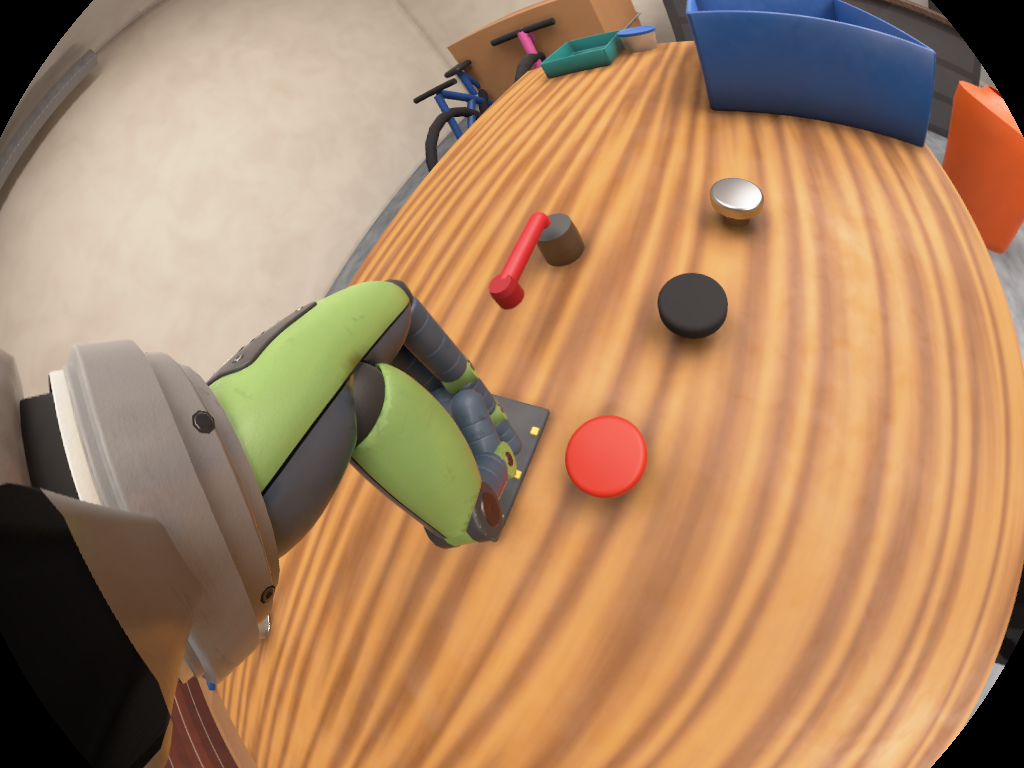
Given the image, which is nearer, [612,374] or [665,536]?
[665,536]

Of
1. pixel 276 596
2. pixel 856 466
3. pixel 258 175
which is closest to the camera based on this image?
pixel 856 466

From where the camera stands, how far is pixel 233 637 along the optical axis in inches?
1.08

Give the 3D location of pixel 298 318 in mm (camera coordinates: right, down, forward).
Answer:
(-55, -17, 75)

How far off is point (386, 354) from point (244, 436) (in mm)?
52

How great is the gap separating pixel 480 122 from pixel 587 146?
1.390 ft

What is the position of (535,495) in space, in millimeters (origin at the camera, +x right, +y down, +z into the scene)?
(17, 82, 241)

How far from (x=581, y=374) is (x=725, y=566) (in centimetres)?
17.6

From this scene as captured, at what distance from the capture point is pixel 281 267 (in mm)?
2176

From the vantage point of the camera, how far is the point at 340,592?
0.936 ft

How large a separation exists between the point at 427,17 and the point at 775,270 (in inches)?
175.52

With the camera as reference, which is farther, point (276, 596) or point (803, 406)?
point (276, 596)

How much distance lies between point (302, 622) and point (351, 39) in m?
4.070

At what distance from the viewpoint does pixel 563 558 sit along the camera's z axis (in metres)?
0.212

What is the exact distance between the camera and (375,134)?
2451 millimetres

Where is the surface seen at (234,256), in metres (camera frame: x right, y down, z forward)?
(-2.060, -0.947, 1.830)

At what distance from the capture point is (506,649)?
0.646ft

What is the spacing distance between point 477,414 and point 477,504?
0.048 metres

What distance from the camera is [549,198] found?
0.382 m

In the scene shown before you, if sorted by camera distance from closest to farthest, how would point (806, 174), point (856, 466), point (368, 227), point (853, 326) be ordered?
point (856, 466)
point (853, 326)
point (806, 174)
point (368, 227)

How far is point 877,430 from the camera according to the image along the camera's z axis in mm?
134

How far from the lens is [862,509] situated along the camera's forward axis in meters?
0.124

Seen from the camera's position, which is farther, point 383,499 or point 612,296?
point 383,499
